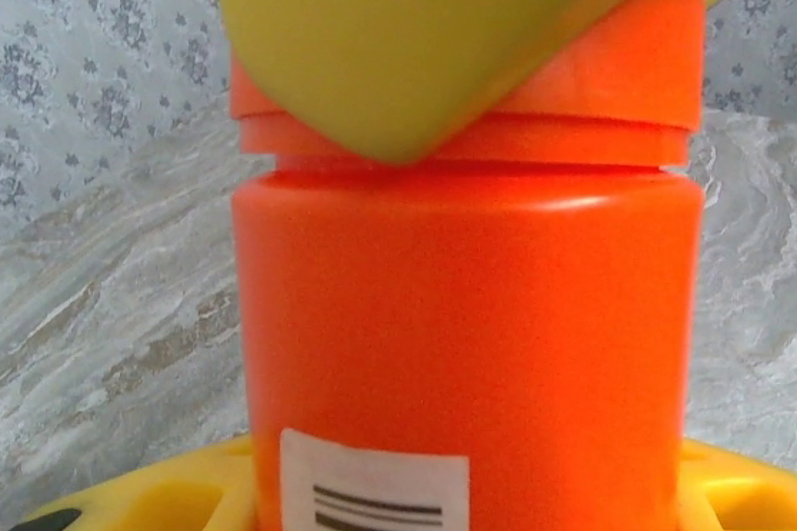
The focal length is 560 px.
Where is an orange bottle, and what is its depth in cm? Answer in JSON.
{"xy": [466, 317], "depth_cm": 4.4}
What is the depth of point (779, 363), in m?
0.343
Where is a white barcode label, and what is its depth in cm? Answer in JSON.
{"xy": [373, 517], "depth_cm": 5.0}
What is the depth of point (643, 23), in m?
0.047
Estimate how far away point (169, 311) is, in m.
0.389
